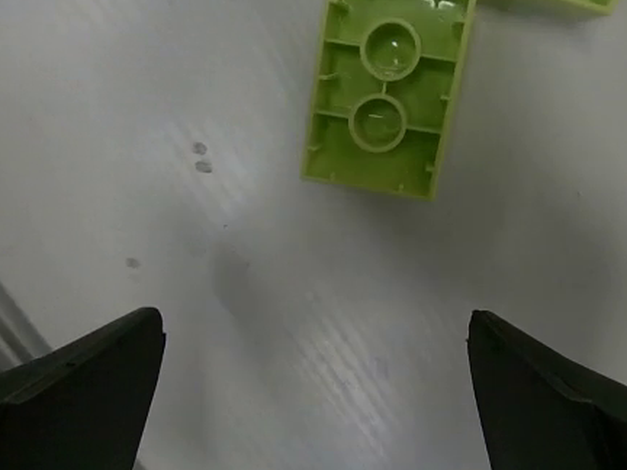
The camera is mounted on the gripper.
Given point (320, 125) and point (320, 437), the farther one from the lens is point (320, 437).
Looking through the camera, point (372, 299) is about 16 centimetres away.
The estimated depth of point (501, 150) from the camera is 14 centimetres.
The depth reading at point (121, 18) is 15 centimetres.
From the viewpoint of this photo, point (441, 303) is 16 centimetres away.
